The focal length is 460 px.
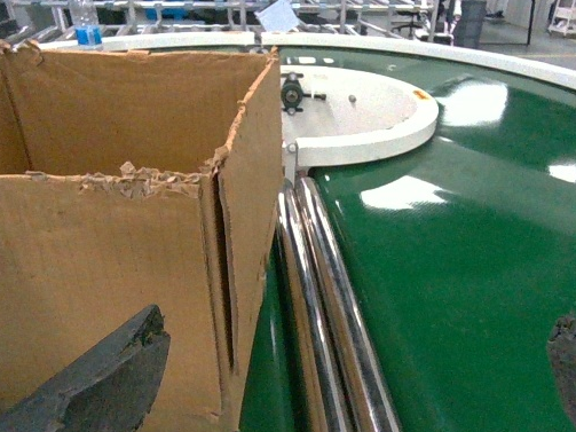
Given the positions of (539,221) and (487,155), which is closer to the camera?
(539,221)

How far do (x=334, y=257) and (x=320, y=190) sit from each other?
0.173 meters

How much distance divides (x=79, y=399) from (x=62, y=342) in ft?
0.734

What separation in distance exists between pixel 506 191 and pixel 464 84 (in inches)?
24.35

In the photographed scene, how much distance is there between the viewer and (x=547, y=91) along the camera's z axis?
1.143m

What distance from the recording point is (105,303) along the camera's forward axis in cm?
24.9

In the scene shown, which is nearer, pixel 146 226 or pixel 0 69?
pixel 146 226

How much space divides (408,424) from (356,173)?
435mm

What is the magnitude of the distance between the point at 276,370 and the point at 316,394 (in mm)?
42

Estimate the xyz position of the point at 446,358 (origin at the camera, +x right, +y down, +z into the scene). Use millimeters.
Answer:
(135, 122, 387)

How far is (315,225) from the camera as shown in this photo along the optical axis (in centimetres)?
57.7

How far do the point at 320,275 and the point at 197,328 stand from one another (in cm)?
25.5

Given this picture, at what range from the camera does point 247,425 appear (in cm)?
33.7

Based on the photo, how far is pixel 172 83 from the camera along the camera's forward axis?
0.507m

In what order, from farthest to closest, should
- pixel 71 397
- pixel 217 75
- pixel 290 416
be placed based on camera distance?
pixel 217 75 > pixel 290 416 > pixel 71 397

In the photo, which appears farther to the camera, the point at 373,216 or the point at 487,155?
the point at 487,155

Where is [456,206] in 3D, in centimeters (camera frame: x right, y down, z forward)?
(23.2, -1.2, 62.4)

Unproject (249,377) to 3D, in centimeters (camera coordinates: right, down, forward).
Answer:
(-3.2, 13.2, 37.7)

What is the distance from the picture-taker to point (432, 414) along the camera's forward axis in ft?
1.115

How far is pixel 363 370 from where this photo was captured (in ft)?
1.240

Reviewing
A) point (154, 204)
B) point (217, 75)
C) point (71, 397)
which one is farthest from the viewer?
point (217, 75)

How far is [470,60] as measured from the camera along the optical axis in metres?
1.417

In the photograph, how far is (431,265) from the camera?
0.502 m
